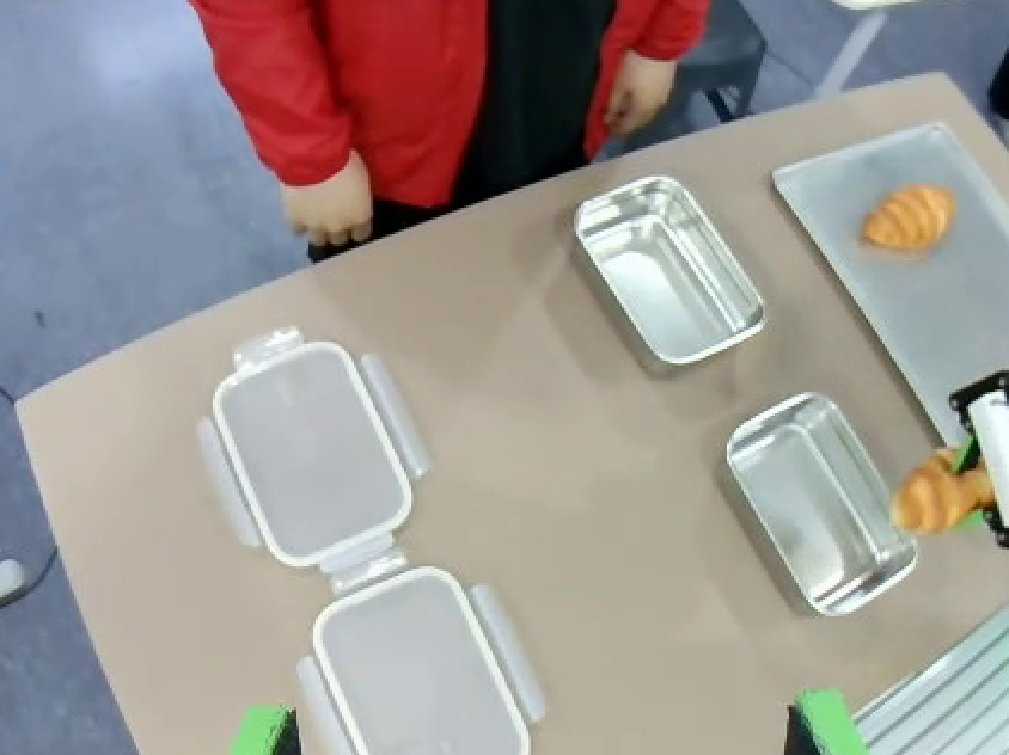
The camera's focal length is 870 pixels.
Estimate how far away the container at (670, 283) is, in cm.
83.8
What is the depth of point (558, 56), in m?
0.729
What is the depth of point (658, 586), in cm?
74.0
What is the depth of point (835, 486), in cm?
78.9
